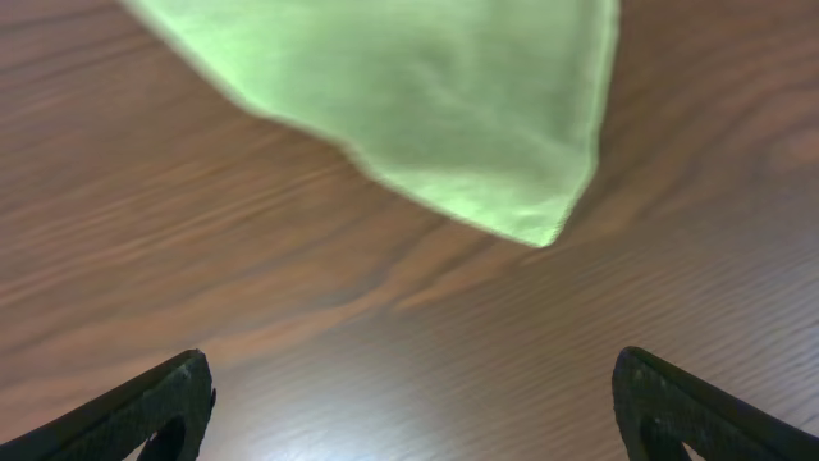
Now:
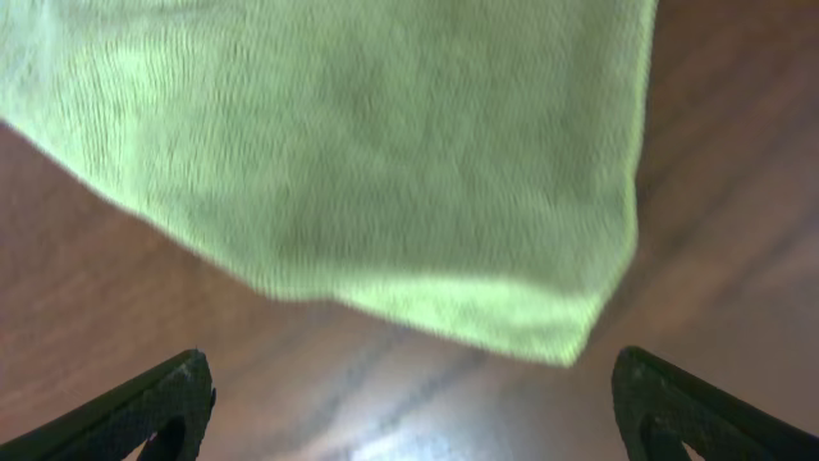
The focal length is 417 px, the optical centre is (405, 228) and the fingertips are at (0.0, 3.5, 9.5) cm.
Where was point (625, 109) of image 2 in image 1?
[590, 95]
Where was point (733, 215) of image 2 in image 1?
[649, 167]
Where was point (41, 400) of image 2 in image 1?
[139, 254]
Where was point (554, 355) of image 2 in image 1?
[538, 237]
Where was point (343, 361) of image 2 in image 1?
[391, 240]
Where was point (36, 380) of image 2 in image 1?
[141, 238]
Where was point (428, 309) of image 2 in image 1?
[460, 201]
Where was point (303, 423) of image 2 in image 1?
[357, 283]
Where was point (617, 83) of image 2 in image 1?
[585, 80]
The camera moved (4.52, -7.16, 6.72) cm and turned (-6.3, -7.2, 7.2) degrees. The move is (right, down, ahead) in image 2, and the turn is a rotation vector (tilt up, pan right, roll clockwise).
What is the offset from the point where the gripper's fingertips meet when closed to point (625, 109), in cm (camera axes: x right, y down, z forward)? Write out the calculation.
Same point in image 1: (590, 95)
Lens distortion: small
Without the rotation = (590, 95) rotated by (6.3, 7.2, -7.2) degrees = (644, 3)
Parallax in y = 3 - 109 = -106 px
Pixels from centre = 3 - 228 = -225 px
Depth = (focal length × move down - pixels from centre × move ahead) / parallax = (417 × (-7.16) - (-225) × 6.72) / (-106) = (-2985.72 - (-1512)) / (-106) = -1473.72 / (-106) = 13.9 cm
Right of the camera = (x - centre x) × depth / focal length = (625 - 405) × 13.9 / 417 = 7.3 cm
Down from the camera = (y - centre y) × depth / focal length = (109 - 228) × 13.9 / 417 = -4.0 cm
From the fingertips = (right, down, depth) - fingertips = (7.3, -4.0, 13.9) - (0.0, 3.5, 9.5) = (7.3, -7.5, 4.4) cm
Would closing now pinch that exact spot? no
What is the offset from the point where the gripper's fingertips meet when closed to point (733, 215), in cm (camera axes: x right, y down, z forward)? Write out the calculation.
Same point in image 1: (649, 167)
Lens distortion: small
Without the rotation = (649, 167) rotated by (6.3, 7.2, -7.2) degrees = (720, 74)
Parallax in y = 74 - 215 = -141 px
Pixels from centre = 74 - 228 = -154 px
Depth = (focal length × move down - pixels from centre × move ahead) / parallax = (417 × (-7.16) - (-154) × 6.72) / (-141) = (-2985.72 - (-1034.88)) / (-141) = -1950.84 / (-141) = 13.8 cm
Right of the camera ≈ 11.0 cm
Down from the camera ≈ -0.4 cm
From the fingertips = (right, down, depth) - fingertips = (11.0, -0.4, 13.8) - (0.0, 3.5, 9.5) = (11.0, -3.9, 4.3) cm
Would closing now pinch that exact spot? no
